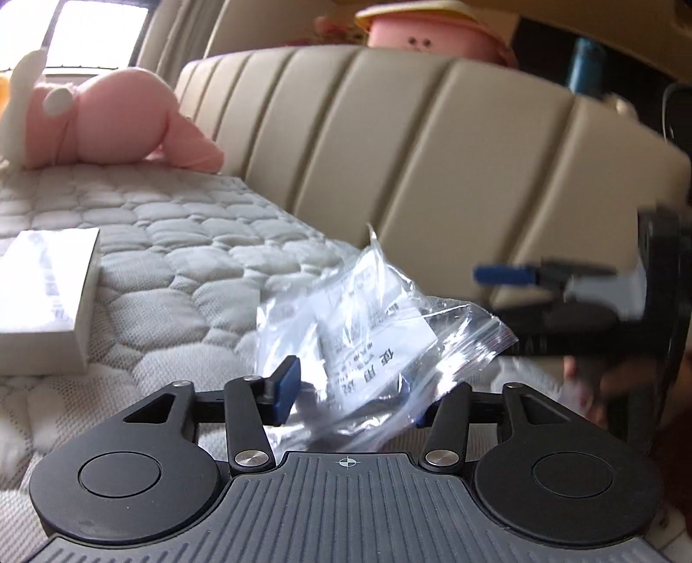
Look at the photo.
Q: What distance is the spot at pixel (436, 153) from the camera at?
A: about 388 millimetres
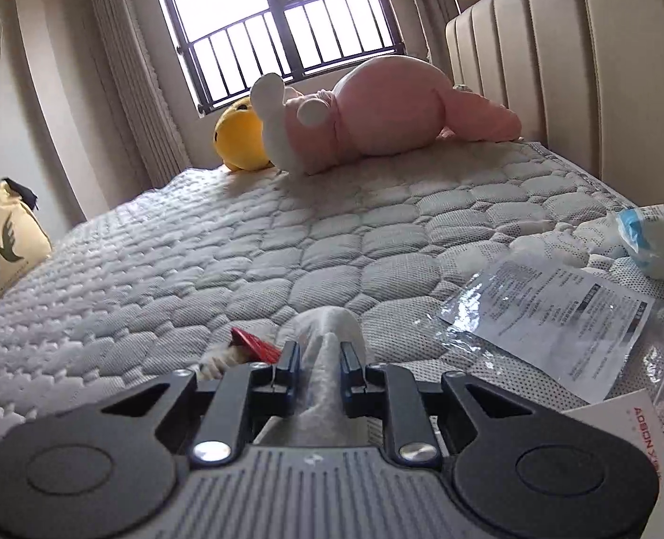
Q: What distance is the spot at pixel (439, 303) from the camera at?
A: about 261 millimetres
